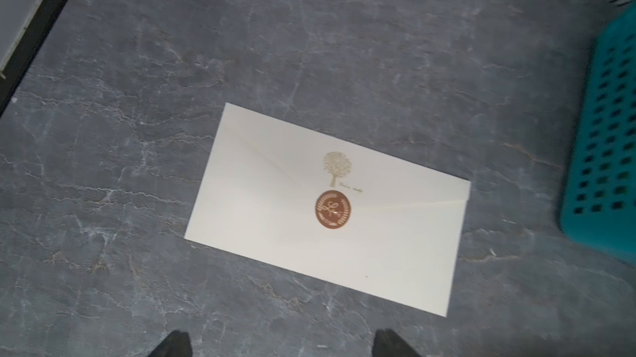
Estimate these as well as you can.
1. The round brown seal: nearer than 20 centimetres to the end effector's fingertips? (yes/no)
Yes.
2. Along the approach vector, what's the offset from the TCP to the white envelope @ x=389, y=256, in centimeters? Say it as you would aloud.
Ten centimetres.
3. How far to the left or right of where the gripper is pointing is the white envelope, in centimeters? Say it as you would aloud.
Nine centimetres right.
